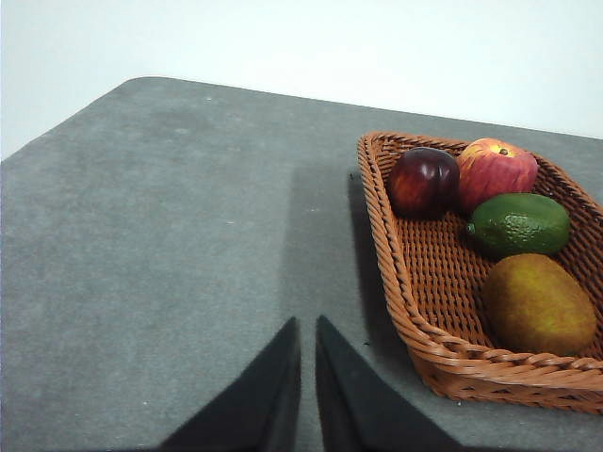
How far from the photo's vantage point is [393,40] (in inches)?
25.70

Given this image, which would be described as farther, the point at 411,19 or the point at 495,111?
the point at 495,111

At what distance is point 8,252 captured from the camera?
0.30 m

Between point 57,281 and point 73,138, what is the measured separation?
236 millimetres

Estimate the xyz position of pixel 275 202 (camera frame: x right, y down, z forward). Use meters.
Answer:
(-0.031, -0.022, 0.403)

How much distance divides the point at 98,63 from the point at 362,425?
73.9 centimetres

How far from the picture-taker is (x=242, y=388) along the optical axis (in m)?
0.08

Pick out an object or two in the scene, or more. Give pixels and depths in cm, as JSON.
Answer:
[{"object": "dark purple fruit", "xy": [424, 182], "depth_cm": 36.5}, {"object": "green fruit", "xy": [520, 223], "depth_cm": 32.8}, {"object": "wicker basket", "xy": [429, 325], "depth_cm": 20.4}, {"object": "red fruit", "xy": [497, 169], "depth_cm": 36.6}, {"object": "golden fruit", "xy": [539, 303], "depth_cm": 25.1}]

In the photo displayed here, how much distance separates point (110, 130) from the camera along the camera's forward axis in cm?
49.0

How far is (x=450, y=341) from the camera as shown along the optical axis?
0.20 m

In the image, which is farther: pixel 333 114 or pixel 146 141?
pixel 333 114

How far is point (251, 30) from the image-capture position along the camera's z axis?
0.65m

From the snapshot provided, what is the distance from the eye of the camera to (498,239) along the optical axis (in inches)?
13.16

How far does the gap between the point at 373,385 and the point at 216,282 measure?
0.23m

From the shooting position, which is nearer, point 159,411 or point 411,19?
point 159,411

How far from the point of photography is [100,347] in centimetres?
24.2

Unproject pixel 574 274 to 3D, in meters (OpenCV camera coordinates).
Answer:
(0.203, 0.037, 0.330)

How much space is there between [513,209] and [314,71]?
1.454ft
